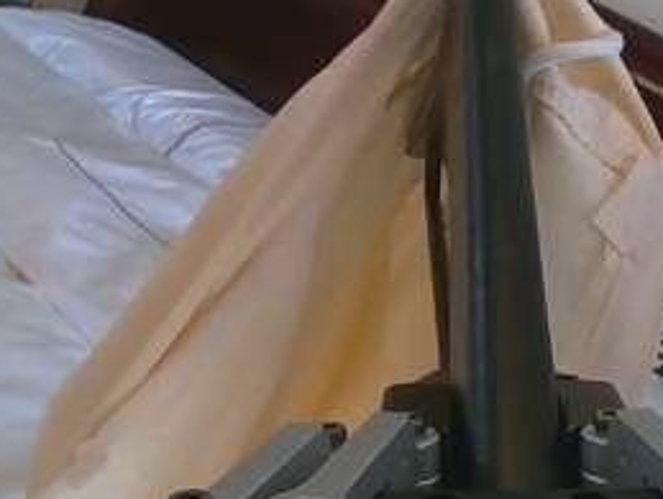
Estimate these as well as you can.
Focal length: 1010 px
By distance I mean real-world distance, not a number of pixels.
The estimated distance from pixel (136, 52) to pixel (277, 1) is 32.4 cm.
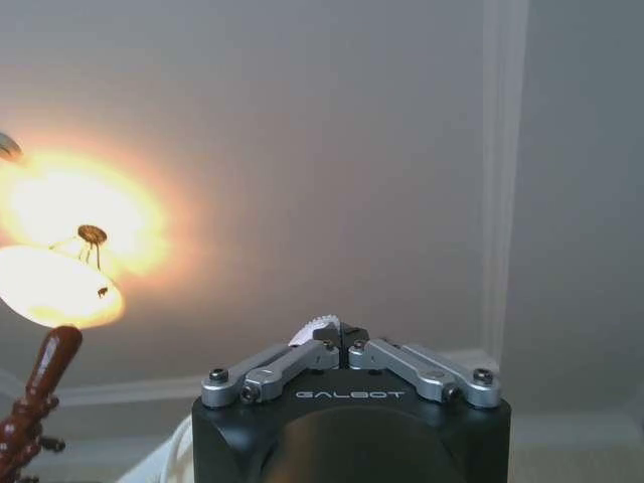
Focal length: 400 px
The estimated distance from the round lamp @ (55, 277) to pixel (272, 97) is 116.1 cm.
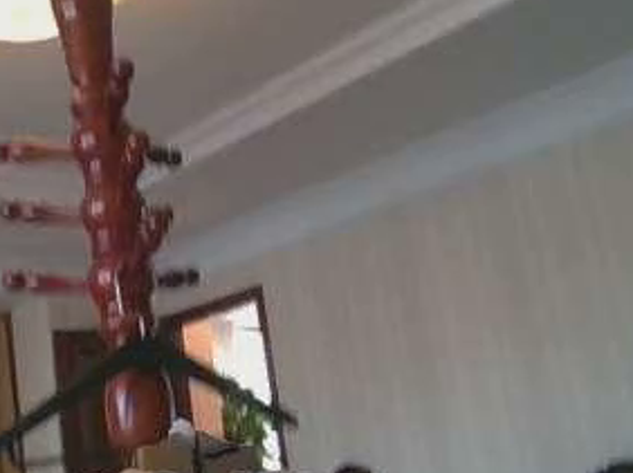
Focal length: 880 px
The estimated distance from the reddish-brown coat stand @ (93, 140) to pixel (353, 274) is 366.1 cm.
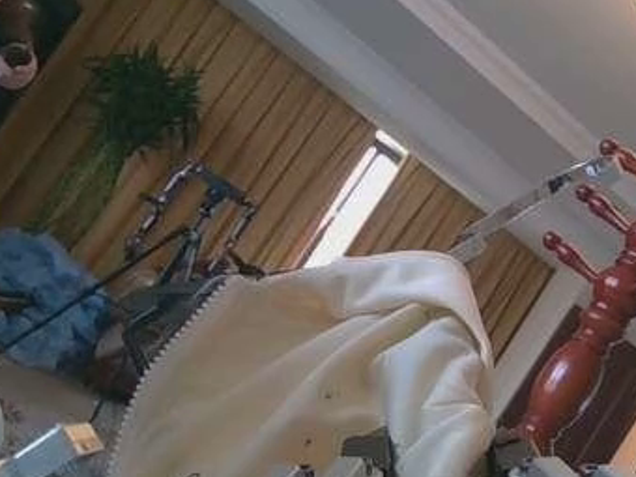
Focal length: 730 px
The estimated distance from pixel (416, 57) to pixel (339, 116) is 130.8 cm.
